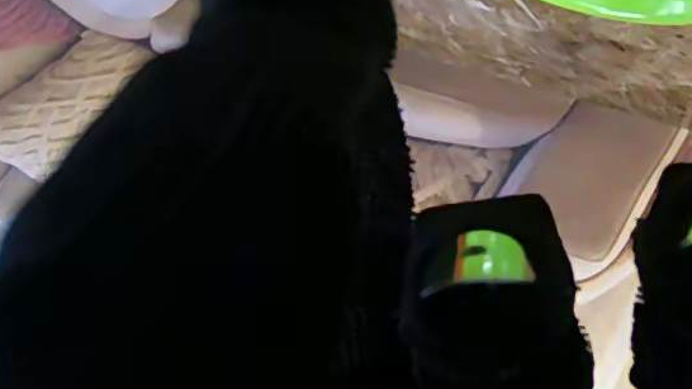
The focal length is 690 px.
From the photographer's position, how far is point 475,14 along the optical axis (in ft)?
1.380

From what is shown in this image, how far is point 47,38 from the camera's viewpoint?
853mm

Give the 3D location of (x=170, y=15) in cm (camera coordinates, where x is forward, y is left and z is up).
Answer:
(79.1, 17.5, 18.8)

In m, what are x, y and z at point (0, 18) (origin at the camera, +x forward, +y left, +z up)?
(0.873, 0.368, 0.194)

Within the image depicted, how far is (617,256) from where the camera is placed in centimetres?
38.2

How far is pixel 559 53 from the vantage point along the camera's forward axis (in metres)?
0.406

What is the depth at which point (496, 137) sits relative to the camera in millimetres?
487

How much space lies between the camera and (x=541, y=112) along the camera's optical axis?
1.551 ft

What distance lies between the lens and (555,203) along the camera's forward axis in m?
0.423

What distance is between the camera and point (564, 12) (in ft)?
1.138

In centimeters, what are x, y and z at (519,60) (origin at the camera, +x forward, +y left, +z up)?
(45.6, -11.8, 9.1)

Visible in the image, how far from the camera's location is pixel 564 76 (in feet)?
1.449
